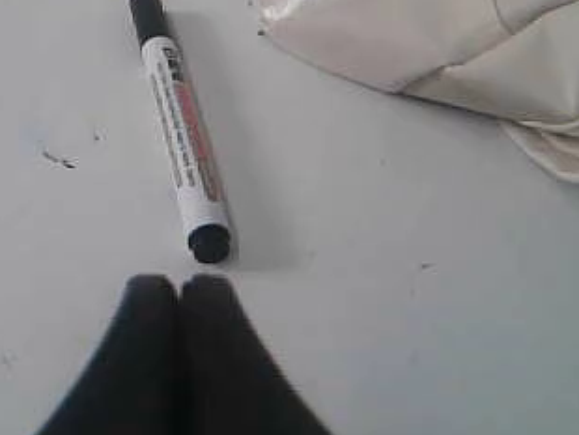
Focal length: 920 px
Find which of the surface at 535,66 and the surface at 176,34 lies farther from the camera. the surface at 176,34
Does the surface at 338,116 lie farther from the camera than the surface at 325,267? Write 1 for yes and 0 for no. 1
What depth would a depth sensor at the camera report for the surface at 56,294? 11.4 in
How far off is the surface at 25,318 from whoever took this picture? 11.1 in
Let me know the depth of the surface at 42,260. 11.7 in
